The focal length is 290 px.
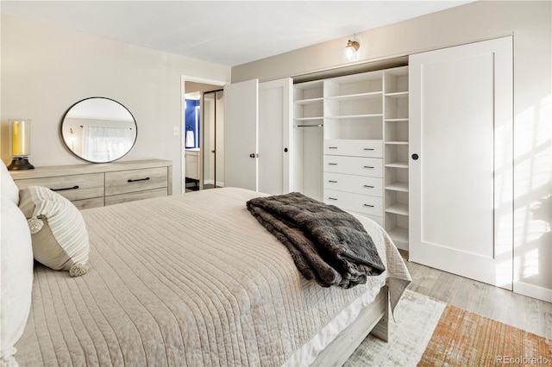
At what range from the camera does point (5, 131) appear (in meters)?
2.82

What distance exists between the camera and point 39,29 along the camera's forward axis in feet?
9.66

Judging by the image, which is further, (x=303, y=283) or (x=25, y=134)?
(x=25, y=134)

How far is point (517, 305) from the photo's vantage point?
218 cm

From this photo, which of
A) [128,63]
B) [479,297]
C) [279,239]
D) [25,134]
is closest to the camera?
[279,239]

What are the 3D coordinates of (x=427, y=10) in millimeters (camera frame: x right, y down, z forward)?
(1379, -1575, 2676)

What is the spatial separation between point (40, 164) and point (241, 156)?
233 cm

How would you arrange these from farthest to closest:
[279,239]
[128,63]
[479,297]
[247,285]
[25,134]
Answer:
[128,63] → [25,134] → [479,297] → [279,239] → [247,285]

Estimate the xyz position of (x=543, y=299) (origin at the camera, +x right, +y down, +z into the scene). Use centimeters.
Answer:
(204, 88, 224)

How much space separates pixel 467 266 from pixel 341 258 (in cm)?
212

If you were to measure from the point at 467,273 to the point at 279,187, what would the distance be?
7.69ft

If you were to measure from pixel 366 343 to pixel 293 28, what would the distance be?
2960 millimetres

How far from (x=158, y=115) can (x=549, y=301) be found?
173 inches

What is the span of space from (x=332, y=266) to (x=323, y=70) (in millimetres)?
3016

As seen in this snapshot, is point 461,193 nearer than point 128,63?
Yes

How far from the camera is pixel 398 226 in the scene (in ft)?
11.8

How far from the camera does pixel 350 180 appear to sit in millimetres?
3549

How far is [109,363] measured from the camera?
2.16ft

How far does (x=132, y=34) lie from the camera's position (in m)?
3.26

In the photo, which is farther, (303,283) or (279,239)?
(279,239)

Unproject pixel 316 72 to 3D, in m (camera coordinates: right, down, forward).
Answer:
(0.50, -1.39, 3.69)

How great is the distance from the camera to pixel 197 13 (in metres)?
2.75

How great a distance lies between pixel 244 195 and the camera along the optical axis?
2.33 meters
